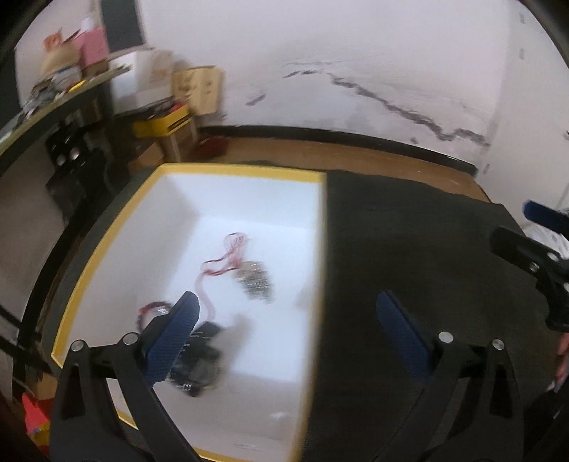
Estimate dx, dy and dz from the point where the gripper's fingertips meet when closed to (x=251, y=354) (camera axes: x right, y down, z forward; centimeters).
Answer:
(-3.8, 10.8, 8.7)

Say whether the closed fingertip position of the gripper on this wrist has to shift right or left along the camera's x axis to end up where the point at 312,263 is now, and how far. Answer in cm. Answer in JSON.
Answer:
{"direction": "right", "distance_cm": 3.9}

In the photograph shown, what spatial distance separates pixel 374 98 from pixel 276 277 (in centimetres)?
150.6

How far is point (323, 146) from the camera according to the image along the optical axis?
1503mm

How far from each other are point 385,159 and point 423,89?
2.121 ft

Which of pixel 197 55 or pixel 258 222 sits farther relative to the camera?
pixel 197 55

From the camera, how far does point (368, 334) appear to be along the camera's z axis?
0.235 meters

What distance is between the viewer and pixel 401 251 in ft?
1.056

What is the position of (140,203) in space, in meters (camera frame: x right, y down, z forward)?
(-0.196, -0.036, 0.248)

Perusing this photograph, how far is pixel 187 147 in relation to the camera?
1268mm

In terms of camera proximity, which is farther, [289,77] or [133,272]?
[289,77]

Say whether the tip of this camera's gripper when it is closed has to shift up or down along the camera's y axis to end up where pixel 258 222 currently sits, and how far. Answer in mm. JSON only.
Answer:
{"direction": "up", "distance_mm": 46}

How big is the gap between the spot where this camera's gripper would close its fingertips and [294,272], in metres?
0.166

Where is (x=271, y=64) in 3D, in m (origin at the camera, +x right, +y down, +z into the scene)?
(-0.089, -1.095, 1.138)

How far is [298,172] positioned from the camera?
0.267 metres

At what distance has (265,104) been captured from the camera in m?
1.365

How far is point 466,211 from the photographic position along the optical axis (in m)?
0.402

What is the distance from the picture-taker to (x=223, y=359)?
211 mm

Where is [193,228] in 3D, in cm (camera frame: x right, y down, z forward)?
(-15.1, -0.3, 33.8)

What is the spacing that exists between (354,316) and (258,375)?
0.138 metres

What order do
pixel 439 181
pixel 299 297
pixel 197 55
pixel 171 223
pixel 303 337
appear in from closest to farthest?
pixel 303 337, pixel 299 297, pixel 171 223, pixel 197 55, pixel 439 181

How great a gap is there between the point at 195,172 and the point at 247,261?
14.8cm

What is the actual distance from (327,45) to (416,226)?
133.6 cm

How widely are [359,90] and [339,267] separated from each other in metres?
1.425

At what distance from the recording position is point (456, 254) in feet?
1.039

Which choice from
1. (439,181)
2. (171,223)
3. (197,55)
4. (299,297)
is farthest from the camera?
(439,181)
